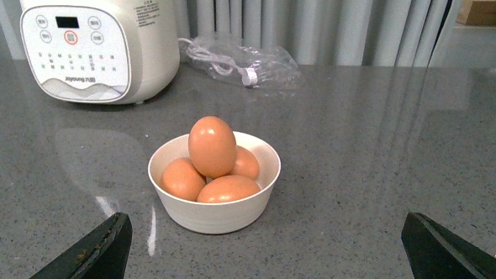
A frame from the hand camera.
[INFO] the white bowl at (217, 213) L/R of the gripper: Left
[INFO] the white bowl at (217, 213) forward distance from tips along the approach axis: 126 mm
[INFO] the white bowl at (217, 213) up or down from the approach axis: Down
